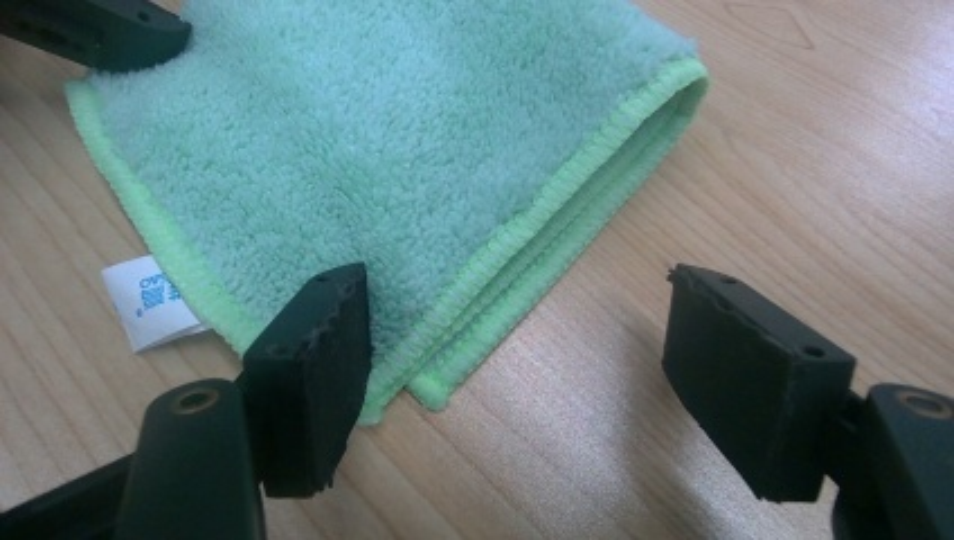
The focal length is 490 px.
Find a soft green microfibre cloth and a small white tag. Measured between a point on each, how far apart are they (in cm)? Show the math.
Soft green microfibre cloth: pixel (426, 138), depth: about 10.2 cm
Small white tag: pixel (156, 318), depth: about 10.7 cm
Gap in the image plane: about 7.1 cm
Depth gap = 10.7 - 10.2 = 0.5 cm
Straight-line distance = sqrt(gap in the image plane^2 + depth gap^2) = sqrt(7.1^2 + 0.5^2) = 7.1 cm
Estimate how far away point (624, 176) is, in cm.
10.9
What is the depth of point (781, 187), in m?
0.130
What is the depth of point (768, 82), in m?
0.147
